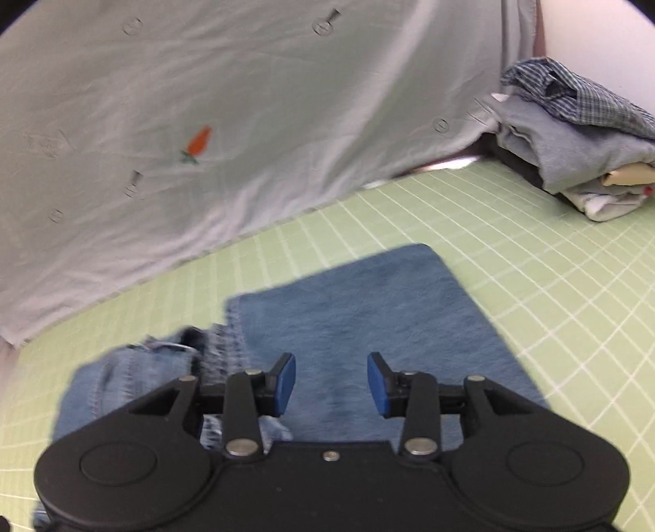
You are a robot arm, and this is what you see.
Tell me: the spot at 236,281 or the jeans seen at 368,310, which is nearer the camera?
jeans seen at 368,310
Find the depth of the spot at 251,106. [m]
0.404
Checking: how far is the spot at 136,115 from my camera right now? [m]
0.343
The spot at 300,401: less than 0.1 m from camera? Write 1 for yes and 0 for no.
0
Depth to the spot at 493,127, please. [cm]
49.1
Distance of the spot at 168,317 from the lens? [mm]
374
